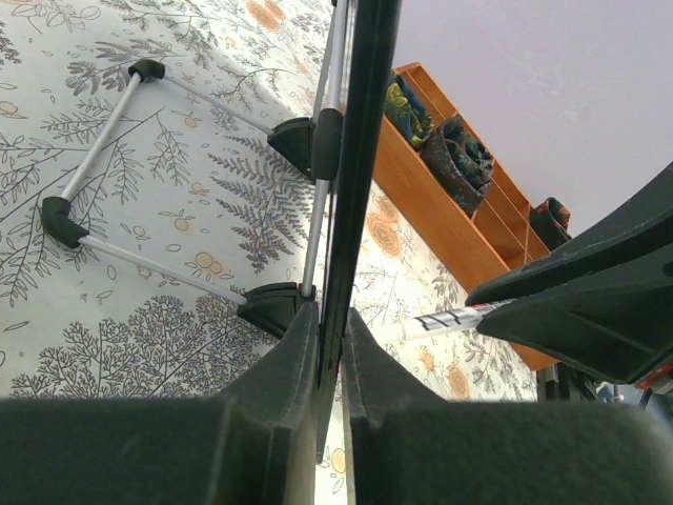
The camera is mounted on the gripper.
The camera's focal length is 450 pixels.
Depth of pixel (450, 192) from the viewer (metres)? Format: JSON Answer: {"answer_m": 0.451}
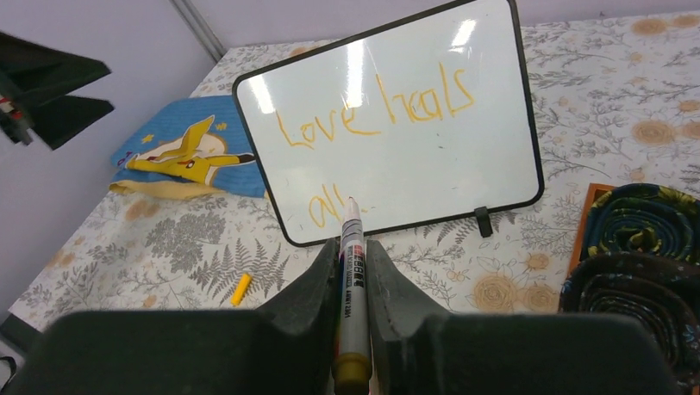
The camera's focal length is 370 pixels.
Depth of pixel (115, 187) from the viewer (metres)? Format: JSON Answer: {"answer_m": 0.717}
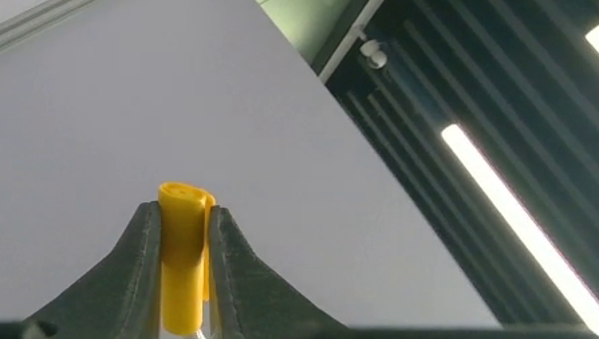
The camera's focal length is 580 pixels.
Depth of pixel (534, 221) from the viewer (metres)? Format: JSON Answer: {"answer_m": 2.782}
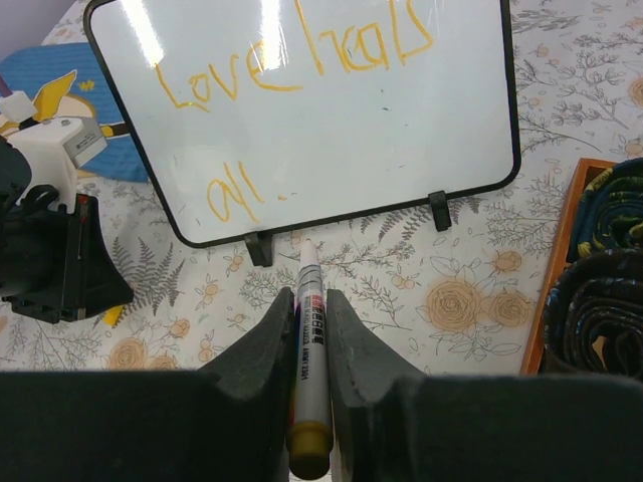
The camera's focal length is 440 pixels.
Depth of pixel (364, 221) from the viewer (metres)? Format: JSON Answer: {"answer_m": 0.395}
